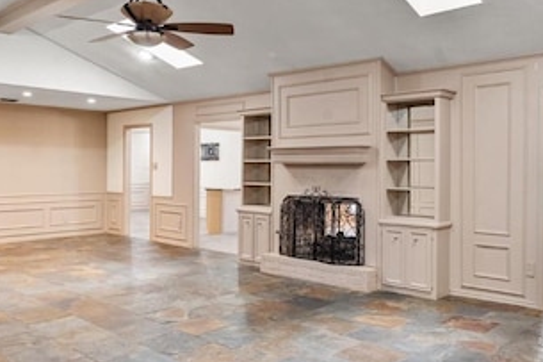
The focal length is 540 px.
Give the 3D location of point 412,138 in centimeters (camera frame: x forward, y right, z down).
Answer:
(634, 165, -51)

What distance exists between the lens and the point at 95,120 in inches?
424

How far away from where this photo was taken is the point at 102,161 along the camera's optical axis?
35.8ft

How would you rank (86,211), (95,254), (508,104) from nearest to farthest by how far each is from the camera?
(508,104) < (95,254) < (86,211)

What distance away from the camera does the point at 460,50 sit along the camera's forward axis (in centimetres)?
553

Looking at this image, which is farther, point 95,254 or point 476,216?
point 95,254

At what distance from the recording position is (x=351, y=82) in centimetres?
627

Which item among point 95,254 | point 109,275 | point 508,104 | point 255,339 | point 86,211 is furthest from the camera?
point 86,211

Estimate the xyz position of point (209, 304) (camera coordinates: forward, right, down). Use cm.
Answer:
(540, -63, 123)

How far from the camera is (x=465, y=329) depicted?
467 centimetres

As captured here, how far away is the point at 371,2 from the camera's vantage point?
4.96m

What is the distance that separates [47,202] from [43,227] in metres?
0.47

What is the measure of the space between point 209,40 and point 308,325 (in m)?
3.72

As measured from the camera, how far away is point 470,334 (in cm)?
452

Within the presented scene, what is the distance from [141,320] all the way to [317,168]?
307cm

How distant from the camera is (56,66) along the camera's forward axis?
7774 mm

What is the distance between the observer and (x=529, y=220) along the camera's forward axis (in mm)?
5392

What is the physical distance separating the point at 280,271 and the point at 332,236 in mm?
839

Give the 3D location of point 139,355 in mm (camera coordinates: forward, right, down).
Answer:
(3940, -964, 1272)

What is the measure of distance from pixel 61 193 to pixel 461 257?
7.57m

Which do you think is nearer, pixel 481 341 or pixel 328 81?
pixel 481 341

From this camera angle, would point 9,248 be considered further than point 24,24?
Yes

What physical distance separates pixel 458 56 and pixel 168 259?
15.8 ft
